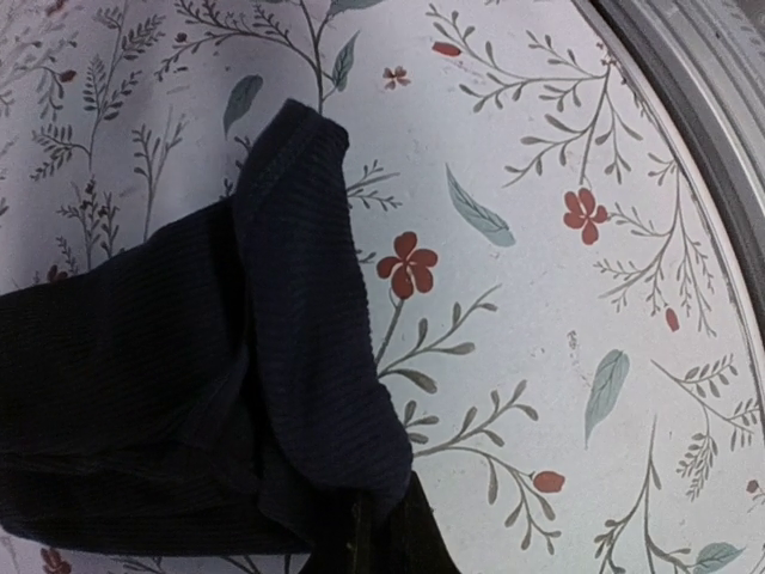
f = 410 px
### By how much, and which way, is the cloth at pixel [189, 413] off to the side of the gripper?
Left 0.041 m.

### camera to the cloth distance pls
Roughly 0.079 m.

